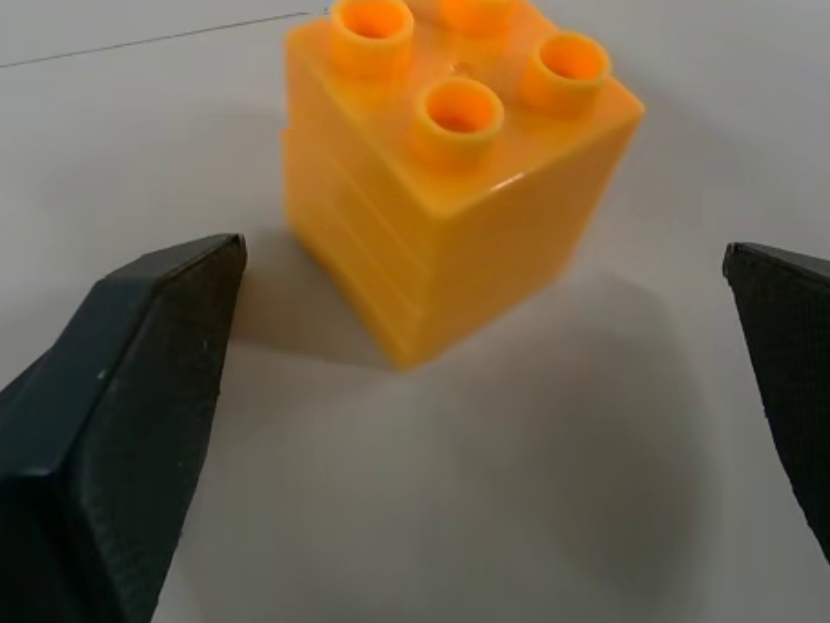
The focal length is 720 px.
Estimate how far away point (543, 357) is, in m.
0.099
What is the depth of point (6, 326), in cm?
9.3
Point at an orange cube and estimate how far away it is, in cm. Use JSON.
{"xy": [459, 133], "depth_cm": 7.6}
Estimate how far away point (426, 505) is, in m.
0.086
